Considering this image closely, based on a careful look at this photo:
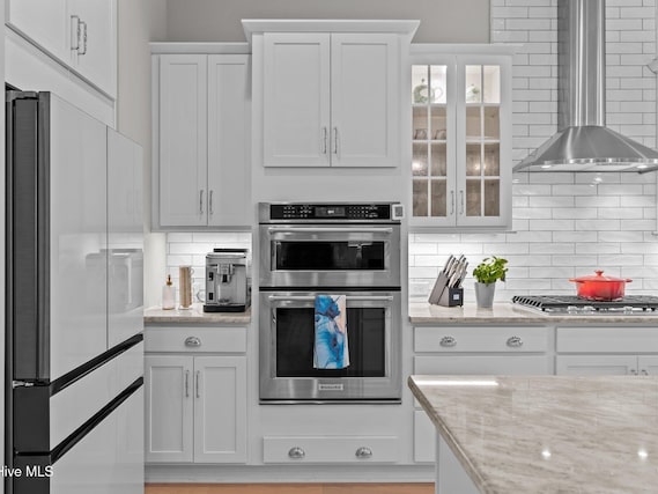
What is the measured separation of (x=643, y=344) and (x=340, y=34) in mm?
2348

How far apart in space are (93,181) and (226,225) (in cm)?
189

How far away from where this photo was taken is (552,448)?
1.14 m

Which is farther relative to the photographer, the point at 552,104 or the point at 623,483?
the point at 552,104

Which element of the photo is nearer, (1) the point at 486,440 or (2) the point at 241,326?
(1) the point at 486,440

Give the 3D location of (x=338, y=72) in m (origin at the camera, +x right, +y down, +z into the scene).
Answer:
(0.05, -0.96, 3.40)

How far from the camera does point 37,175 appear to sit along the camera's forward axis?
1480 mm

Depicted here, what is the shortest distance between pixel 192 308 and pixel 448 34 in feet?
7.89

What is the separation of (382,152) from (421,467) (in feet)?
5.79

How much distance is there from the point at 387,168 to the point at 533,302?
45.5 inches

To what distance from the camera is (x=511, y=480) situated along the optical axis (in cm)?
99

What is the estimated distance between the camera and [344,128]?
3.41 m

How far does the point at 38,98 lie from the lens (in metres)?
1.50

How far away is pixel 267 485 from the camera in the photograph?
11.2 feet

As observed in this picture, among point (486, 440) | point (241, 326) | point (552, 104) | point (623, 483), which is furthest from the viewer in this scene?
point (552, 104)

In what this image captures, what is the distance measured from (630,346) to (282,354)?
1.87 m

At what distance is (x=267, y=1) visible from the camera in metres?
4.01

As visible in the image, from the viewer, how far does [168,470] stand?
3412 millimetres

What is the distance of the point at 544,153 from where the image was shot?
354cm

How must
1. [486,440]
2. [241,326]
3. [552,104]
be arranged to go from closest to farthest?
[486,440] → [241,326] → [552,104]

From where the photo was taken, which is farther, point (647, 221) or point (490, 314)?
point (647, 221)

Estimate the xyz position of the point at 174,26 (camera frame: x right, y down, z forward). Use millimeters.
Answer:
(-1012, -1442, 4006)

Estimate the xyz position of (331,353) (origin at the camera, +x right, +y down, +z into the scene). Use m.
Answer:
(0.01, 0.56, 3.27)
